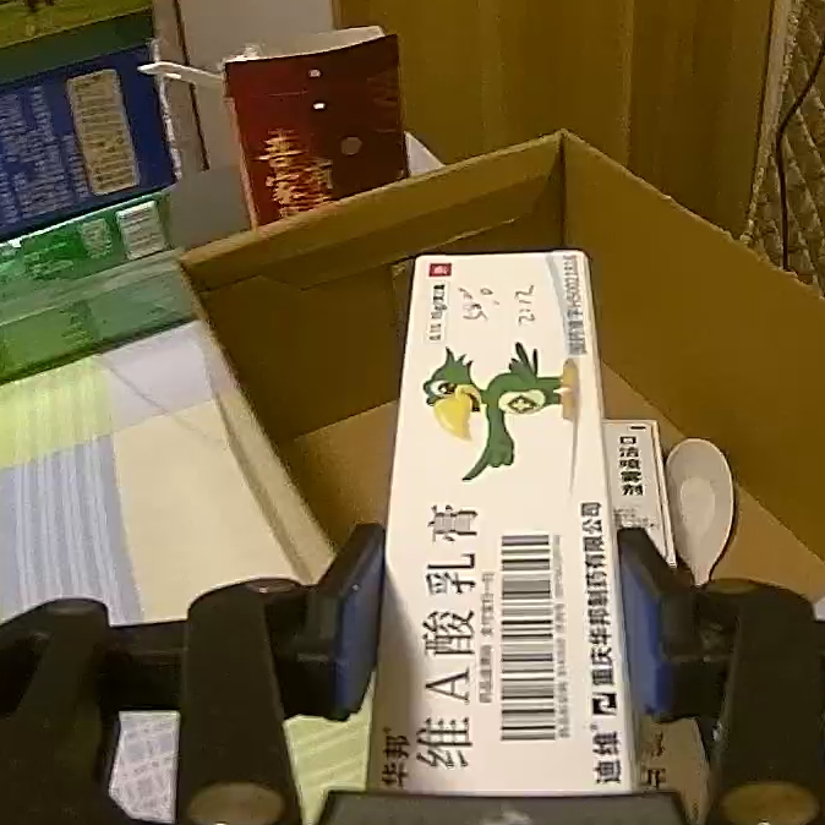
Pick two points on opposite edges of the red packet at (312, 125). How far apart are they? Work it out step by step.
True size ≈ 9.4 cm
Edge pixels: (239, 140), (399, 108)
Apparent size = √((399 - 239)² + (140 - 108)²) = 163 px
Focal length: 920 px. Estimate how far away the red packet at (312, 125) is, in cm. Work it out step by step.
Depth = focal length · true size / apparent size = 920 · 9.4 / 163 = 53.1 cm
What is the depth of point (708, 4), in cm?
90.0
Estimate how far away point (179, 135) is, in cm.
49.9
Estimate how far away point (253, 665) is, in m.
0.082
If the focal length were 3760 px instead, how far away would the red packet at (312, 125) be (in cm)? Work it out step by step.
Depth = focal length · true size / apparent size = 3760 · 9.4 / 163 = 216.8 cm
